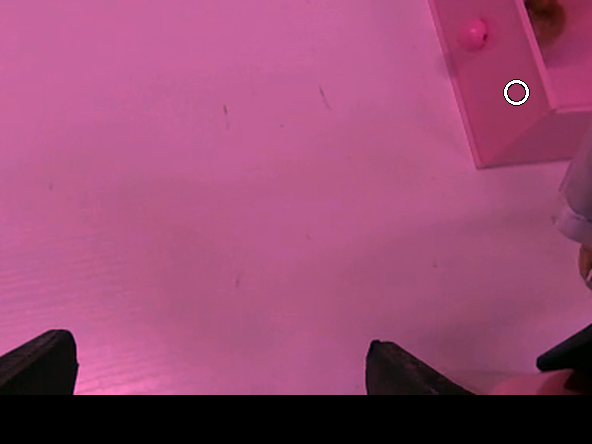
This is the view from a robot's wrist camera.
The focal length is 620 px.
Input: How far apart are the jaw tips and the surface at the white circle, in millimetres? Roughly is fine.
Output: 280 millimetres.
